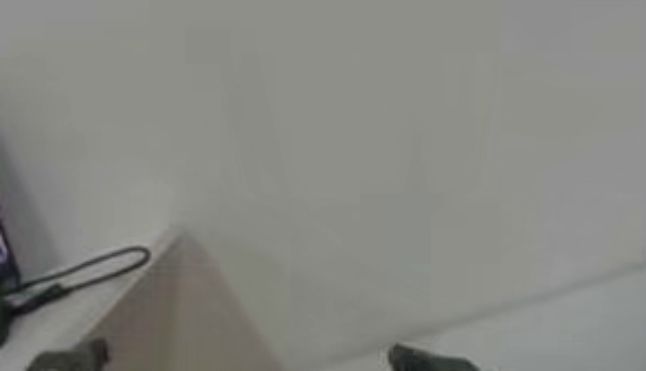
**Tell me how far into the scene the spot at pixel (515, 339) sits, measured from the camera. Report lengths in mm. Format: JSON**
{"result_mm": 678}

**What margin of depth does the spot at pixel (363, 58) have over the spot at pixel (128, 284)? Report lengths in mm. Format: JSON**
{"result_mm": 113}

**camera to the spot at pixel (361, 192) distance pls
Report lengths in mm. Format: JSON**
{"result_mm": 736}

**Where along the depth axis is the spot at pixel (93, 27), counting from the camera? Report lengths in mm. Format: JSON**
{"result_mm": 738}

